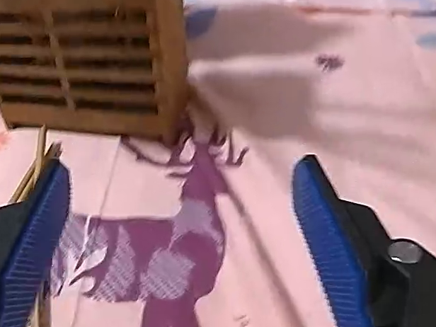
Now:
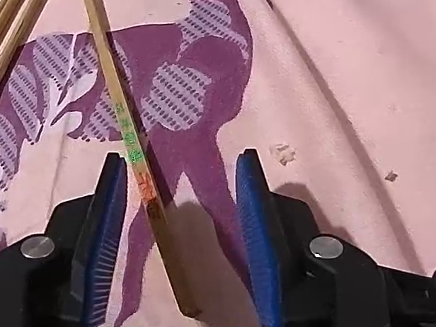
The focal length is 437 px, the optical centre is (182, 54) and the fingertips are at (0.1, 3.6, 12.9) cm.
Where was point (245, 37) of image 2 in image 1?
[220, 235]
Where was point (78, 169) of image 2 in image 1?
[90, 320]
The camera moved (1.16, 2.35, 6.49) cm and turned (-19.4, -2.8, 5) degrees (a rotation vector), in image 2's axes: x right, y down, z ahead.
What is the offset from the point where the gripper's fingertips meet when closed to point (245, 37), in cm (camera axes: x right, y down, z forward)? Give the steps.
Match in image 1: (220, 235)
Lens distortion: too large to triangulate
Depth ~ 17.6 cm
Right of the camera = (x - centre x) * depth / focal length = (245 - 182) * 17.6 / 437 = 2.5 cm
Down from the camera = (y - centre y) * depth / focal length = (37 - 54) * 17.6 / 437 = -0.7 cm
Offset = (right, down, depth) - fingertips = (2.5, -0.7, 17.6) - (0.1, 3.6, 12.9) = (2.4, -4.3, 4.7) cm
Between the fingers? no
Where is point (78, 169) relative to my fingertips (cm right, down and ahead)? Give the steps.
Match in image 1: (90, 320)
Lens distortion: too large to triangulate
Depth ~ 15.4 cm
Right of the camera ~ -3.8 cm
Down from the camera ~ 4.2 cm
Offset = (right, down, depth) - fingertips = (-3.8, 4.2, 15.4) - (0.1, 3.6, 12.9) = (-3.9, 0.6, 2.5) cm
Between the fingers? no
